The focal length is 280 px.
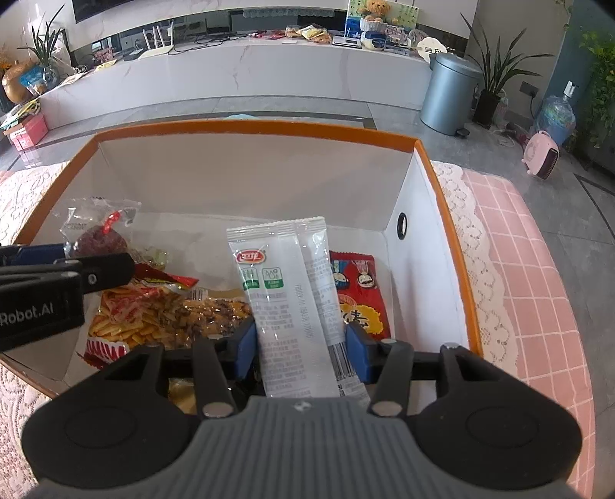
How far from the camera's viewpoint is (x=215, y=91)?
130.3 cm

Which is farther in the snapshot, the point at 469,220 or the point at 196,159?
the point at 469,220

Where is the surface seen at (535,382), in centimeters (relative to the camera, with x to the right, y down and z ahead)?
(22.8, 12.2, 19.4)

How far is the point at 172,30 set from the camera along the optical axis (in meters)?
1.100

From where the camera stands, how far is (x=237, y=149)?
0.706 feet

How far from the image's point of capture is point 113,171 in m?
0.234

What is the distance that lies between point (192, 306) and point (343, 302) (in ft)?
0.342

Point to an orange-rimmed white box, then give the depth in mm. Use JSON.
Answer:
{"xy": [254, 126], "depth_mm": 199}

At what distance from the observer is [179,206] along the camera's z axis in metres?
0.274

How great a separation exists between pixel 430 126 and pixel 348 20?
736 millimetres

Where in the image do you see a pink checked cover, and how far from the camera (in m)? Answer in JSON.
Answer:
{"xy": [531, 269], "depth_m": 0.274}

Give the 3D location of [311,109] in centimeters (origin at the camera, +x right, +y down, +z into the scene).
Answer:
(3.8, -72.2, 126.5)

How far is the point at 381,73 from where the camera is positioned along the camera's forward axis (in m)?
1.193

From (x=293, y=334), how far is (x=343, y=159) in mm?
145

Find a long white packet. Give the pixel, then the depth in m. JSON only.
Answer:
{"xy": [292, 284], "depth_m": 0.143}

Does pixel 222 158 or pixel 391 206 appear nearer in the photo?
pixel 222 158

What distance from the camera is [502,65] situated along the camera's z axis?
1.038 m

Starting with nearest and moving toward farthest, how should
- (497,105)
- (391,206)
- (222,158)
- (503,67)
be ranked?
(222,158) < (391,206) < (503,67) < (497,105)

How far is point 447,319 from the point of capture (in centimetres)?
13.9

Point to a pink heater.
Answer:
(542, 154)

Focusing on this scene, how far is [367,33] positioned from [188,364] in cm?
160.5

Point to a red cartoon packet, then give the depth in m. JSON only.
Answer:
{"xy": [358, 292], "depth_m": 0.215}
